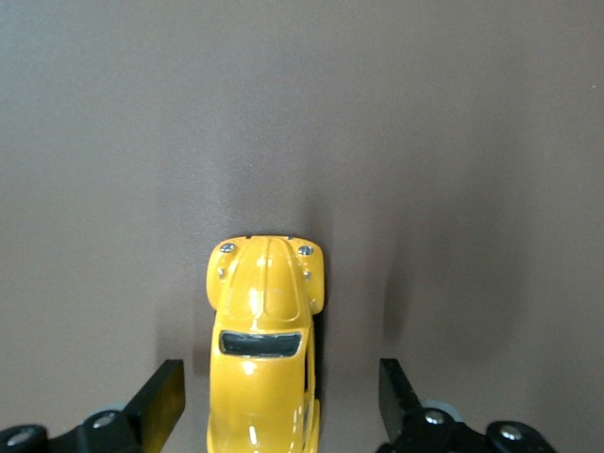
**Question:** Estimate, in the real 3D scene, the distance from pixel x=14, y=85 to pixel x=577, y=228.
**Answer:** Approximately 25.6 centimeters.

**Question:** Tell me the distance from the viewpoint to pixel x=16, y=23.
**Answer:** 16.2 centimeters, roughly.

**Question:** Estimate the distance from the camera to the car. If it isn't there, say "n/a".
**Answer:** Estimated at 13.0 centimeters.

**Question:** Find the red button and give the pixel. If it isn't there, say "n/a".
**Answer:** n/a

